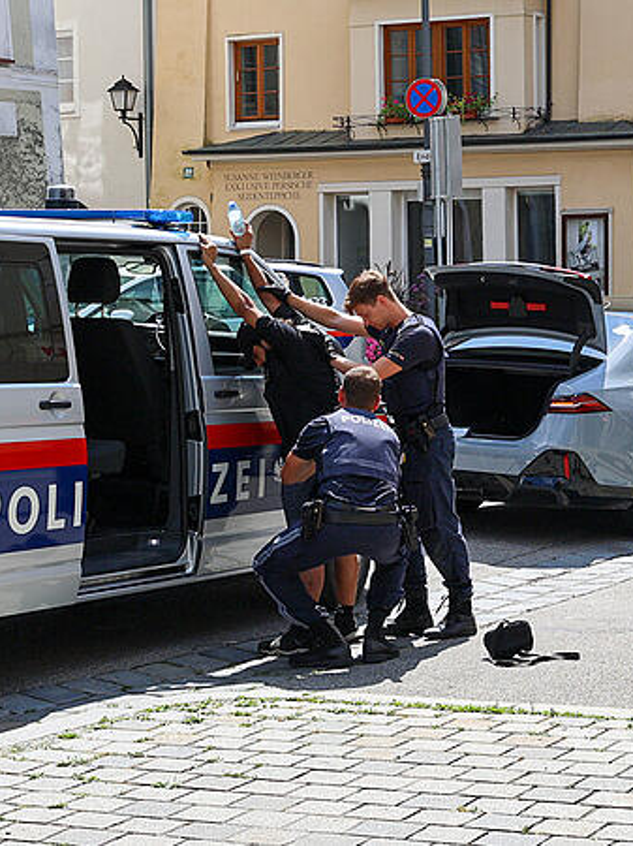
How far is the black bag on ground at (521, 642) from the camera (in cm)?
922.7
